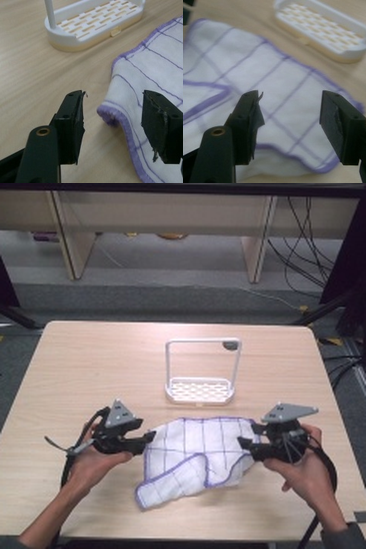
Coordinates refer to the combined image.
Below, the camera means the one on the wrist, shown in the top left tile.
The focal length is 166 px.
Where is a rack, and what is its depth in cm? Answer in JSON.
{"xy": [90, 22], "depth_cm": 23.3}
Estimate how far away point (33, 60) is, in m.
0.20
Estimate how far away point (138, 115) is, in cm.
15.4
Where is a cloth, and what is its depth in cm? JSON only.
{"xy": [182, 68], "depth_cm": 20.3}
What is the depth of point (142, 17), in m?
0.27
